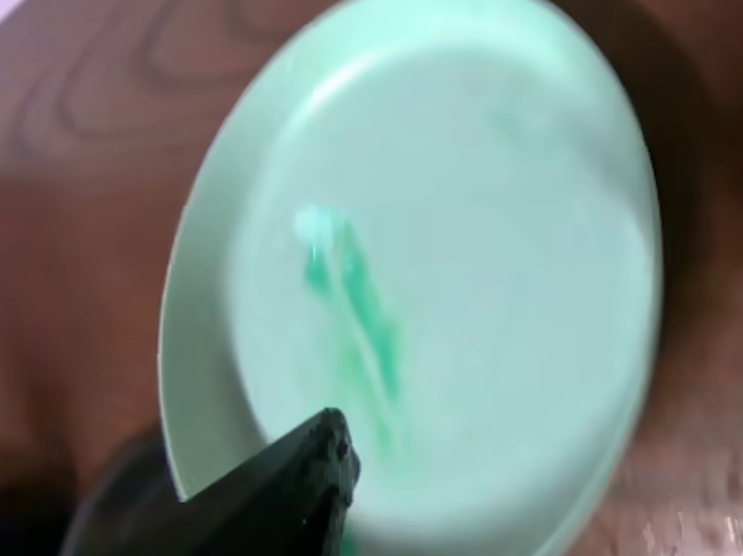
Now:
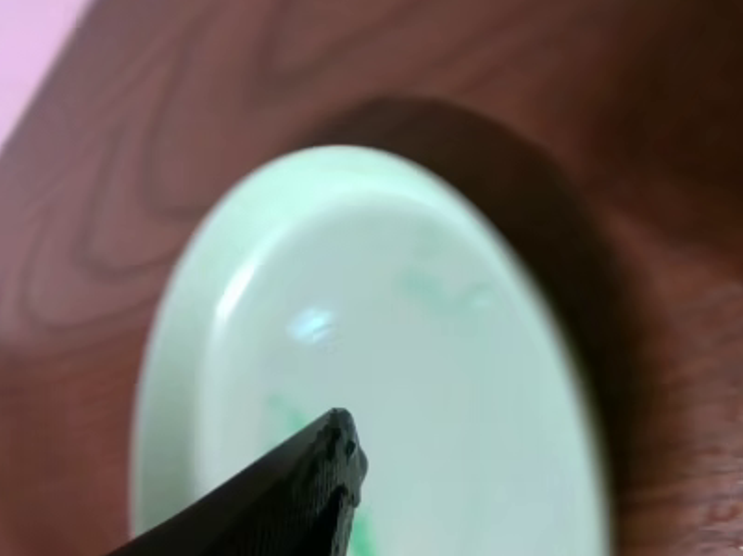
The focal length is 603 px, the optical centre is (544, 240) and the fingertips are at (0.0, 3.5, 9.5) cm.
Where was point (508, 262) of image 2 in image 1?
[609, 102]
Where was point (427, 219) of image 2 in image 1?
[521, 66]
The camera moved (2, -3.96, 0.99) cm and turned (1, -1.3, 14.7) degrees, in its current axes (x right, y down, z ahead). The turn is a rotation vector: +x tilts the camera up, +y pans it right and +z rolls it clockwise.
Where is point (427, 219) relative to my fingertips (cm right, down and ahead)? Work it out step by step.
Match in image 1: (521, 66)
Lens distortion: small
Without the rotation = (521, 66) rotated by (-1, 1.3, -14.7) degrees = (493, 87)
Parallax in y = 87 - 219 = -132 px
Pixels from centre = 87 - 240 = -153 px
Depth = (focal length * move down - pixels from centre * move ahead) / parallax = (603 * (-3.96) - (-153) * 0.99) / (-132) = (-2387.88 - (-151.47)) / (-132) = -2236.41 / (-132) = 16.9 cm
Right of the camera = (x - centre x) * depth / focal length = (427 - 544) * 16.9 / 603 = -3.3 cm
Down from the camera = (y - centre y) * depth / focal length = (219 - 240) * 16.9 / 603 = -0.6 cm
From the fingertips = (right, down, depth) - fingertips = (-3.3, -0.6, 16.9) - (0.0, 3.5, 9.5) = (-3.3, -4.1, 7.4) cm
Would closing now pinch that exact spot? no
